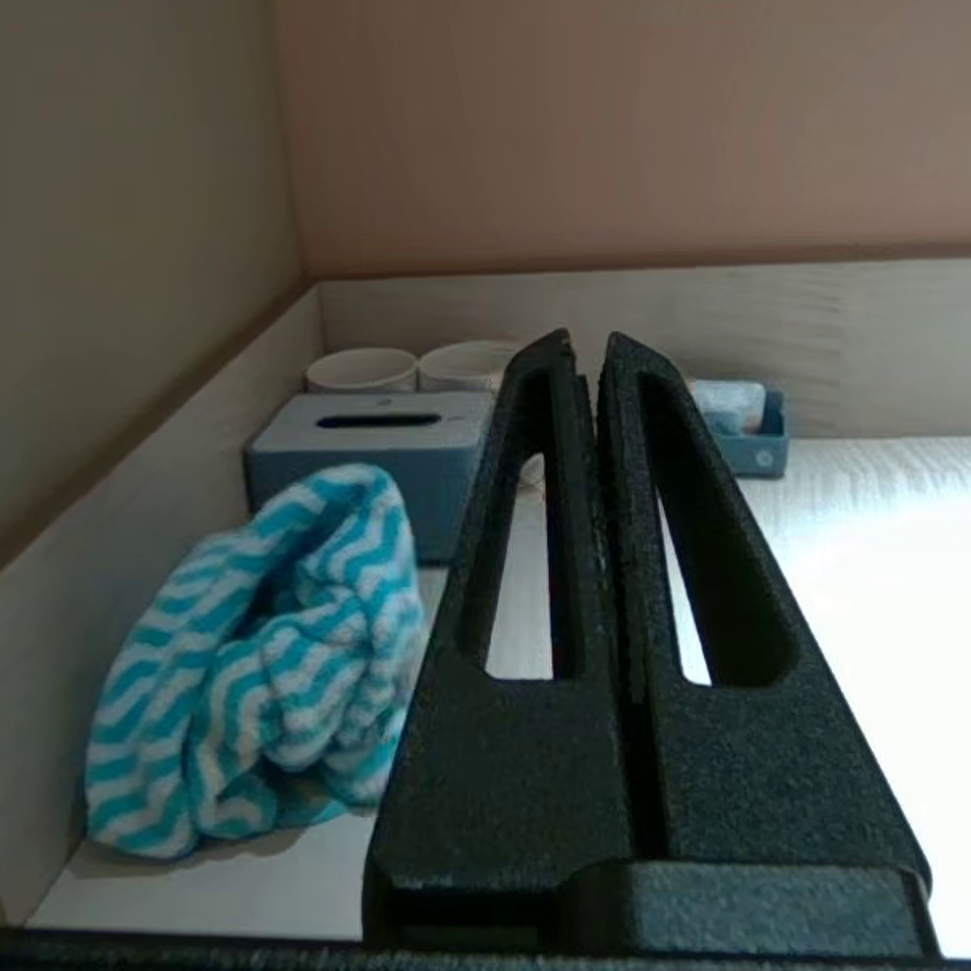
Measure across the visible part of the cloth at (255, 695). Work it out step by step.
True size ≈ 17.7 cm
Opposite edges: (212, 842), (323, 469)
Size in pixels = √((323 − 212)² + (842 − 469)²) = 389 px
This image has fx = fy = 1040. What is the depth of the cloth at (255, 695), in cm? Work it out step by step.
Distance from the camera = focal length × true size ÷ size in pixels = 1040 × 17.7 ÷ 389 = 47.3 cm
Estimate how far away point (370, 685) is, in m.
0.49
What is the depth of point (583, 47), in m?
0.77
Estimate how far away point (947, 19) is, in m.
0.74
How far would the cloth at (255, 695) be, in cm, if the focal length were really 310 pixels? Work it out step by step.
Distance from the camera = focal length × true size ÷ size in pixels = 310 × 17.7 ÷ 389 = 14.1 cm
